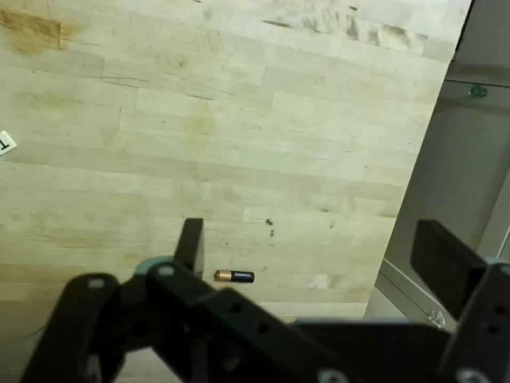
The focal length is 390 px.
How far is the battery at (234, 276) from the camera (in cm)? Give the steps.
Physical size ≈ 5.3 cm
Endpoints: (213, 275), (254, 277)
Apparent size = √((254 − 213)² + (277 − 275)²) = 41 px
Depth = focal length × physical size ÷ apparent size = 390 × 5.3 ÷ 41 = 50.4 cm
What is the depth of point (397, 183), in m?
0.527
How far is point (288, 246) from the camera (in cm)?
51.6
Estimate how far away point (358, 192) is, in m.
0.516
